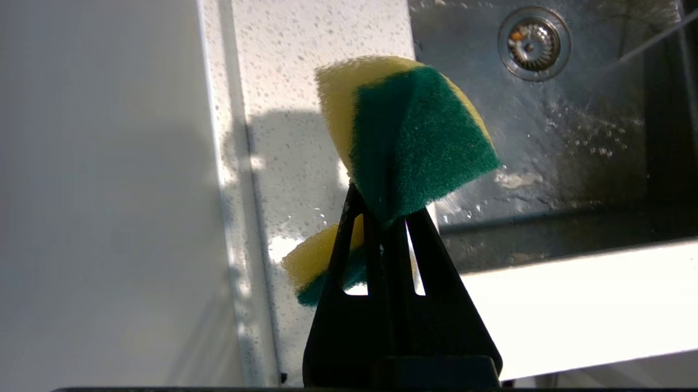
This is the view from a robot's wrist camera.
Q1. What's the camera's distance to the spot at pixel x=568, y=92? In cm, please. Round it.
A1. 56

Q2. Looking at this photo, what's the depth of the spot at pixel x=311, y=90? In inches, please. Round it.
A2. 12

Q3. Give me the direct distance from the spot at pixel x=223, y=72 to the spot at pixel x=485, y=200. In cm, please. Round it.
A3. 43

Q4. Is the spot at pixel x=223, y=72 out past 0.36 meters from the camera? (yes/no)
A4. No.

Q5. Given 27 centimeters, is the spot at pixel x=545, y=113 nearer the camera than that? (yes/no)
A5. No.

